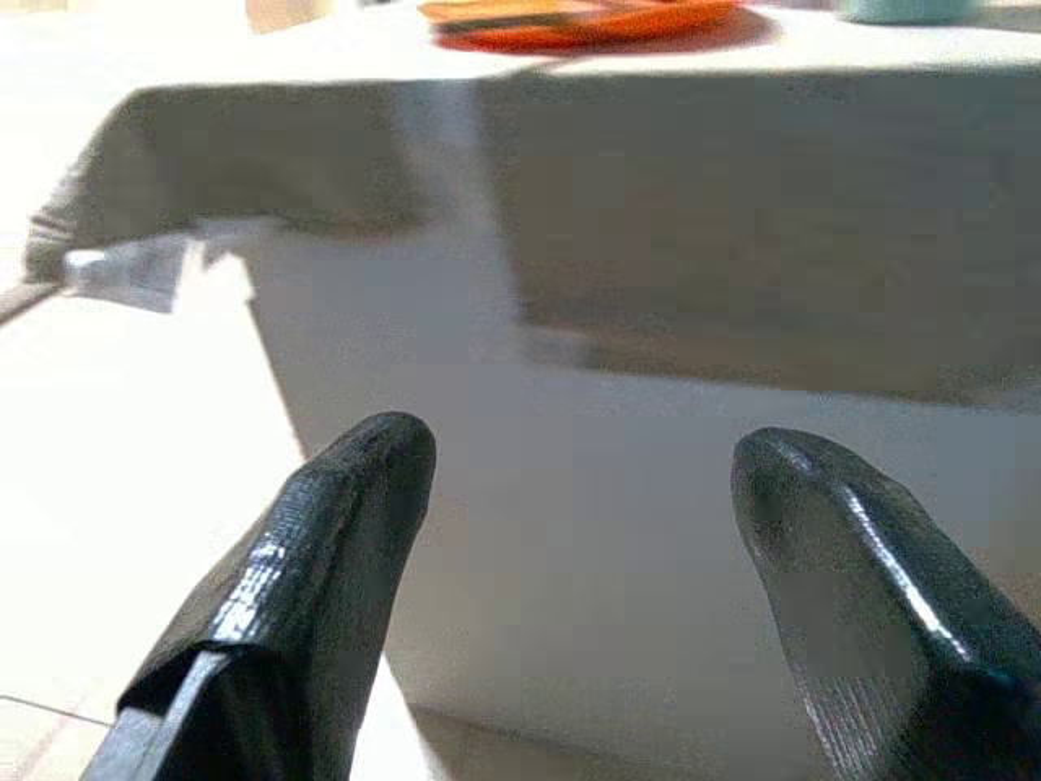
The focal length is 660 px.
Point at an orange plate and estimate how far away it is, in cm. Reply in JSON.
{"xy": [508, 25], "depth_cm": 37.8}
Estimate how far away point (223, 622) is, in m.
0.059
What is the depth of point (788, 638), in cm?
8.9
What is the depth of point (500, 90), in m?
0.351
